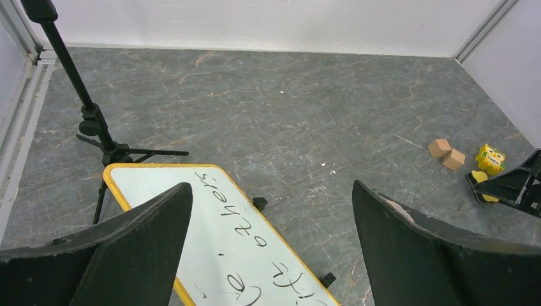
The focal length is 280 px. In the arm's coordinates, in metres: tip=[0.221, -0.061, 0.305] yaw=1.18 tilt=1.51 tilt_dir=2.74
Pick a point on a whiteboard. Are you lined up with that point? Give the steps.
Whiteboard: at (241, 268)
Where the gripper would land if lowered straight down: (242, 271)
Gap right in the image ≈ -0.001 m
Gap up in the image ≈ 0.005 m
Image right, in the arm's axes = (cos(yaw), sin(yaw)) = (cos(1.18), sin(1.18)) = (0.381, 0.925)
Image up, in the arm's axes = (-sin(yaw), cos(yaw)) = (-0.925, 0.381)
Move = gap right × image right + gap up × image up = -0.001 × (0.381, 0.925) + 0.005 × (-0.925, 0.381) = (-0.005, 0.001) m
Goal = tip + move = (0.221, -0.061) + (-0.005, 0.001) = (0.216, -0.060) m
Length of the move = √((-0.005)² + 0.001²) = 0.005 m
Lined up (within 0.02 m)? 0.005 < 0.02, so yes
